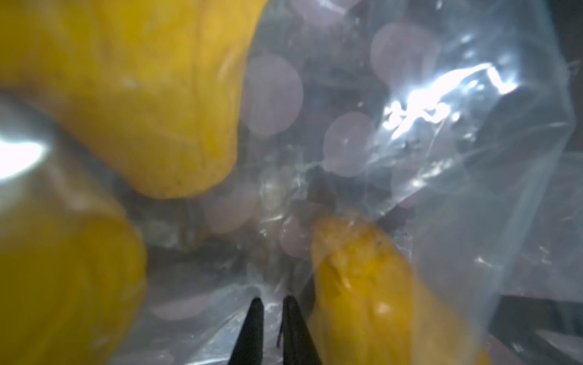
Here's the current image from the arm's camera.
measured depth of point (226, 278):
0.103 metres.
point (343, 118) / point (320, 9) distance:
0.038 metres.
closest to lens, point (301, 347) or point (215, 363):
Point (301, 347).
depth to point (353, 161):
0.108 metres.
